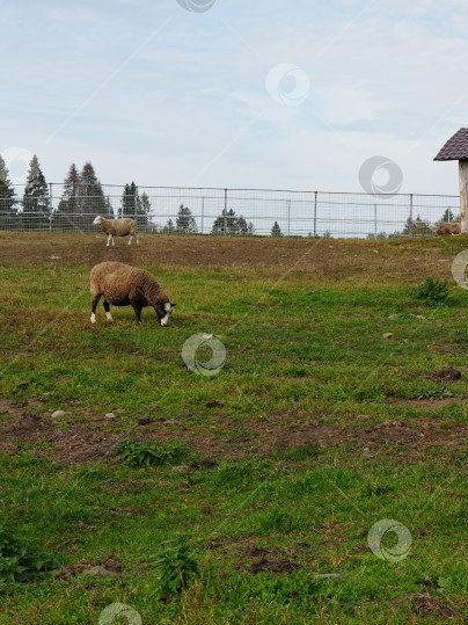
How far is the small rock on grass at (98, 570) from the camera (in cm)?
572.9
